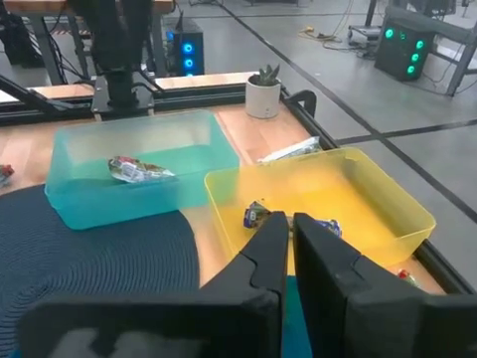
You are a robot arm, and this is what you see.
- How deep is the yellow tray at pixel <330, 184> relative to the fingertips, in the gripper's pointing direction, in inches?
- 15.8 in.
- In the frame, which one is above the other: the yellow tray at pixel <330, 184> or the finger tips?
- The yellow tray at pixel <330, 184>.
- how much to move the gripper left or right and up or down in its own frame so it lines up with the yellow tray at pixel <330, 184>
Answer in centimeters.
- 11.0 cm to the right, then 14.5 cm down.
